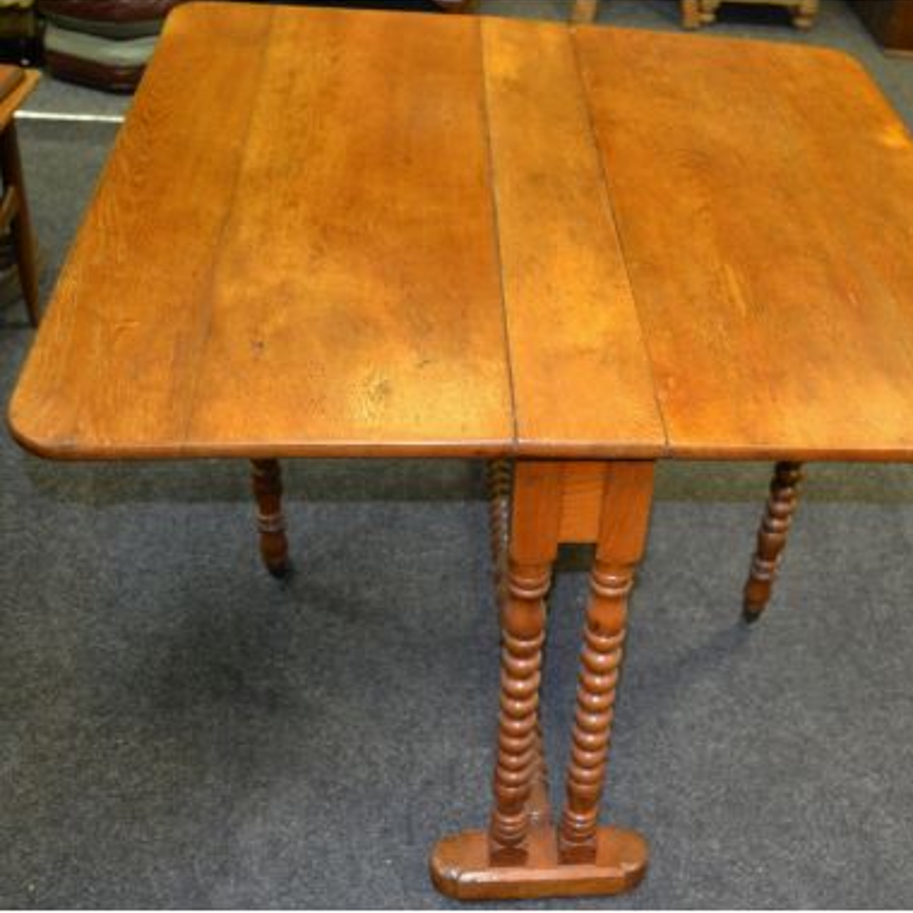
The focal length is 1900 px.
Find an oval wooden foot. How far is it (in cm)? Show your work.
Pixel: (539, 868)
Edges: (431, 870), (647, 863)
Size in pixels = √((647 − 431)² + (870 − 863)²) = 216 px
Physical size ≈ 27.4 cm
Distance from the camera = focal length × physical size / size in pixels = 1900 × 27.4 / 216 = 241.0 cm
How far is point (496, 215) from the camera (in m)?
2.252
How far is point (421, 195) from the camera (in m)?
2.275
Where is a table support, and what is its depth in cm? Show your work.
Pixel: (522, 760)
Edges: (532, 894), (585, 462)
Size in pixels = √((585 − 532)² + (894 − 462)²) = 435 px
Physical size ≈ 51.6 cm
Distance from the camera = focal length × physical size / size in pixels = 1900 × 51.6 / 435 = 225.4 cm
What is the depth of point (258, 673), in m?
2.695
